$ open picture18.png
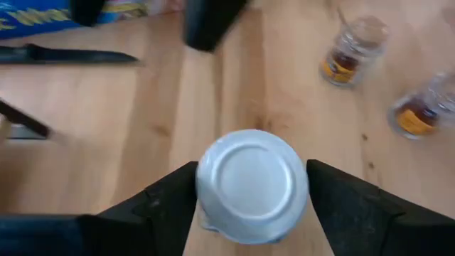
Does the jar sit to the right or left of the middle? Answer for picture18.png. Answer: Right
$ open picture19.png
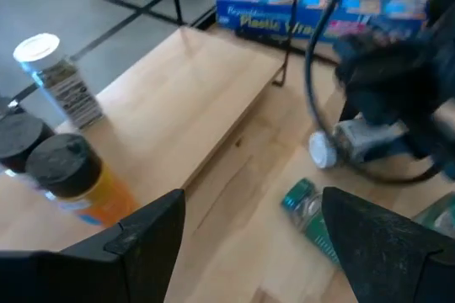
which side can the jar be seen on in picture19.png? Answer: Left
